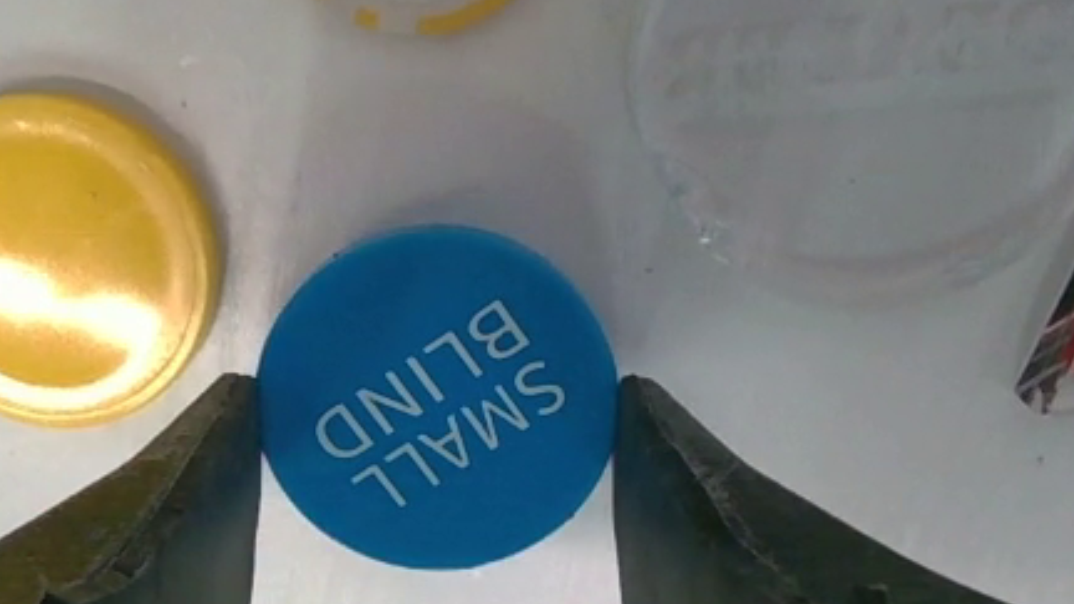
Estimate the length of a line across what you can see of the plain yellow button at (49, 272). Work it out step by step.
Physical span ≈ 4.9 cm
Opposite edges: (49, 95), (49, 423)
Apparent span = 423 - 95 = 328 px
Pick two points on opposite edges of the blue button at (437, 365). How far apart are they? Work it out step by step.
Physical span ≈ 4.7 cm
Opposite edges: (437, 227), (437, 567)
Apparent span = 567 - 227 = 340 px
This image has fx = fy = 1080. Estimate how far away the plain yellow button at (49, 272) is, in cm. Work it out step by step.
Distance = focal length * physical span / apparent span = 1080 * 4.9 / 328 = 16.1 cm
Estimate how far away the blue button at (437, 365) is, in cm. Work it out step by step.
Distance = focal length * physical span / apparent span = 1080 * 4.7 / 340 = 14.9 cm
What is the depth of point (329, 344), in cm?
14.2
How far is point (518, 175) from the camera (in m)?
0.15
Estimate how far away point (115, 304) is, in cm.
15.5
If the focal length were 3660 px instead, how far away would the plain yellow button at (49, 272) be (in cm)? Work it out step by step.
Distance = focal length * physical span / apparent span = 3660 * 4.9 / 328 = 54.7 cm
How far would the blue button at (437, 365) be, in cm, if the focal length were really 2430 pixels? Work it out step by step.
Distance = focal length * physical span / apparent span = 2430 * 4.7 / 340 = 33.6 cm
